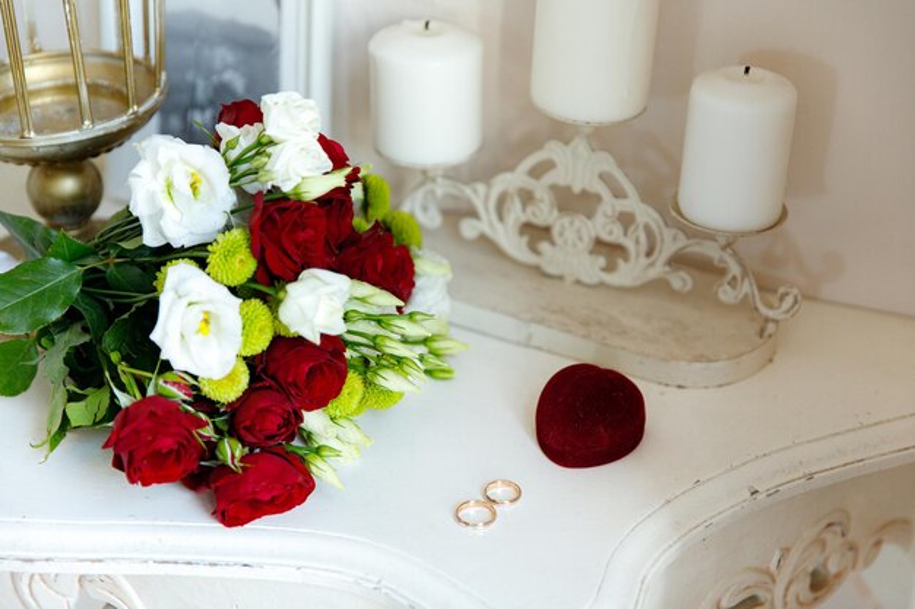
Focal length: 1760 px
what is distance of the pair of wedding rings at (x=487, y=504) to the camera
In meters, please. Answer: 0.910m
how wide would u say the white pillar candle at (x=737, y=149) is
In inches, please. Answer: 2.2in
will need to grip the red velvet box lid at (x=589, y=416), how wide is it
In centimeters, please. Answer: 5.5cm
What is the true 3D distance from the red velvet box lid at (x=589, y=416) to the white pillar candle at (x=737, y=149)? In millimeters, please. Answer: 165mm
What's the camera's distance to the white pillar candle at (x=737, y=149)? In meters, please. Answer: 0.950m
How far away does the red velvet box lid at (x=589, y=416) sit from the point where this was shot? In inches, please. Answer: 36.8in
